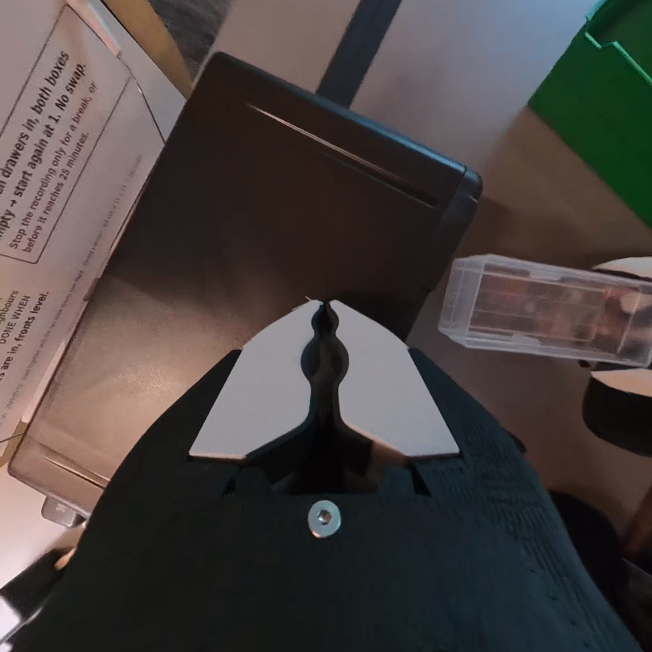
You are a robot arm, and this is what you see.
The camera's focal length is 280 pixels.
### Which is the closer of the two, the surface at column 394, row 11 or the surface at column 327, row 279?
The closer one is the surface at column 327, row 279.

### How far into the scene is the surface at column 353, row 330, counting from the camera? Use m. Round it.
The camera is 0.10 m from the surface at column 353, row 330.

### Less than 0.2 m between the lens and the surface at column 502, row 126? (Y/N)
N

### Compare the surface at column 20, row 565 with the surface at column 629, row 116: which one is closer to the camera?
The closer one is the surface at column 629, row 116.

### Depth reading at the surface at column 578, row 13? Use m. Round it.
Somewhere near 0.35 m.

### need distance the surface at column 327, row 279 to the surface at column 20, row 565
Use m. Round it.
roughly 0.57 m

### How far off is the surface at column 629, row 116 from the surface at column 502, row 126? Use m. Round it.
That's roughly 0.12 m.

